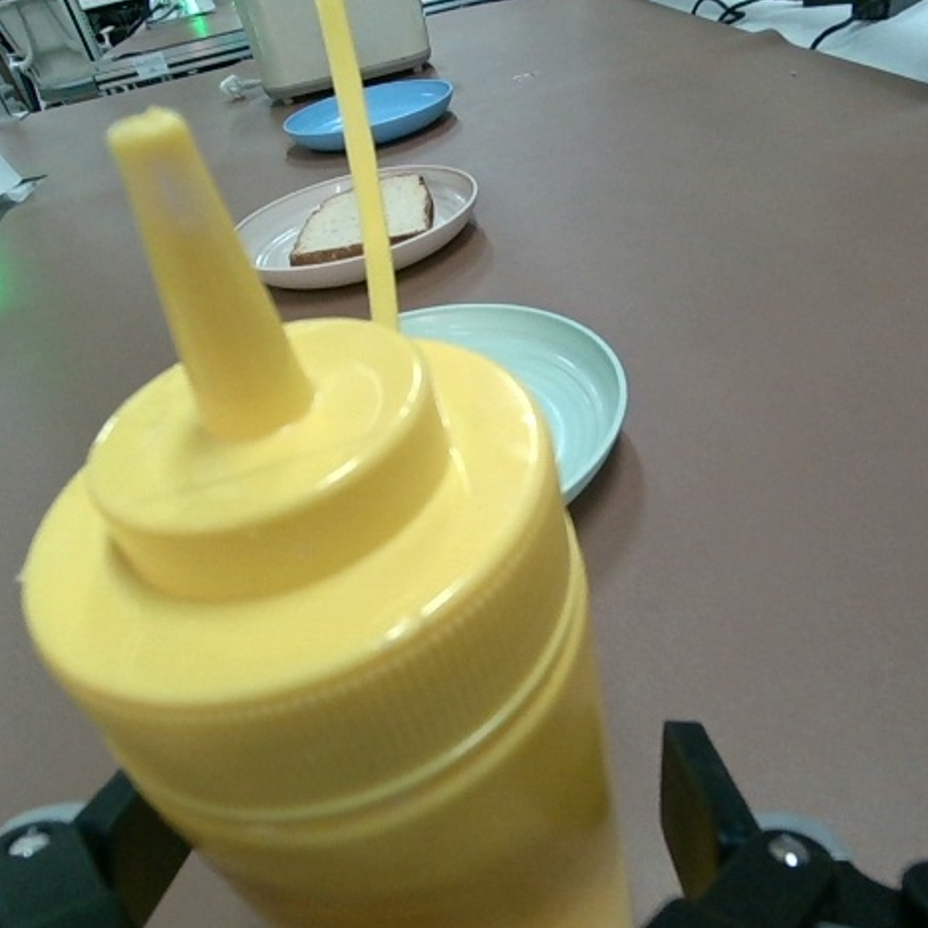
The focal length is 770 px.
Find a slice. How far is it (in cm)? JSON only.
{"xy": [332, 231], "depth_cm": 59.3}
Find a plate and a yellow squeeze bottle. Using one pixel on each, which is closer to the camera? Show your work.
Plate: at (571, 370), depth ≈ 37.8 cm
Yellow squeeze bottle: at (305, 575), depth ≈ 7.1 cm
Depths: 7.1 < 37.8
Closer: yellow squeeze bottle
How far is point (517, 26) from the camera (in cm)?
126.4
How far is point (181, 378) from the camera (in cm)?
8.8
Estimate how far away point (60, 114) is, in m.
1.400
